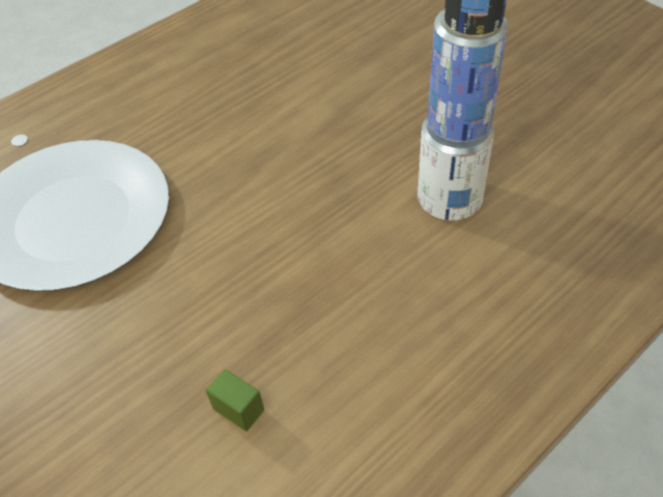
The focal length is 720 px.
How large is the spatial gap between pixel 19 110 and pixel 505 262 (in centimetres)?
65.1

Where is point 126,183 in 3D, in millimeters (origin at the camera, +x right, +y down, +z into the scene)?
(-239, -76, 856)

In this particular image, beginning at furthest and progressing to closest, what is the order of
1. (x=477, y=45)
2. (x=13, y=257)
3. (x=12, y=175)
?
(x=12, y=175)
(x=13, y=257)
(x=477, y=45)

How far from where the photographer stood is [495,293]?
743 mm

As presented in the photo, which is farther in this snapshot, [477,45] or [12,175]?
[12,175]

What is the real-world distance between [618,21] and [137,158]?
0.695 m

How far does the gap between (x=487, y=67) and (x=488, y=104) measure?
0.155 ft

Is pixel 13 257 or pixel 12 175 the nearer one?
pixel 13 257

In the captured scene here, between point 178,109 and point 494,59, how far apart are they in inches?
17.88

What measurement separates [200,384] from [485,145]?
1.202 feet

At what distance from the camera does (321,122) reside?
36.10 inches

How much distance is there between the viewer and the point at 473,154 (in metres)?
0.724

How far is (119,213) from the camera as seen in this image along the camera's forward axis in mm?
832

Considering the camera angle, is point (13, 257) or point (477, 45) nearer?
point (477, 45)

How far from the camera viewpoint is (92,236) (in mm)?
812

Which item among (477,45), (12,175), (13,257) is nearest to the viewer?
(477,45)

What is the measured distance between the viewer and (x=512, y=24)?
1028 mm

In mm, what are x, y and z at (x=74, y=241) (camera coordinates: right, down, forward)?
(-283, -7, 809)

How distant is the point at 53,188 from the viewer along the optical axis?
2.825 feet

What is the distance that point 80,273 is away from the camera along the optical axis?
76.8cm

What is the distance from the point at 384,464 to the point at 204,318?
237 millimetres

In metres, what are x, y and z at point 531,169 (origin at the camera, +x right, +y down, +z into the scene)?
(0.237, -0.094, 0.850)

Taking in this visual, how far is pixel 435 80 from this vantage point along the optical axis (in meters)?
0.685
